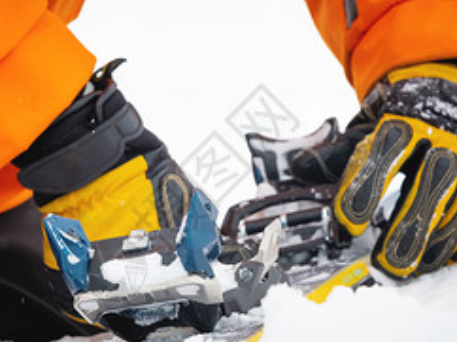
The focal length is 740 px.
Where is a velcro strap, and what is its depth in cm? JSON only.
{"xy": [84, 155], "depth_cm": 55.3}
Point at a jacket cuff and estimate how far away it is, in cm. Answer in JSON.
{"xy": [10, 104], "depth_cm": 51.7}
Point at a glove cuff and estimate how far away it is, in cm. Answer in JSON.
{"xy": [454, 106], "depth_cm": 68.9}
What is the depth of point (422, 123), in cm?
67.0
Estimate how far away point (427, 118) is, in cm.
67.7
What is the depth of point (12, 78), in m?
0.520
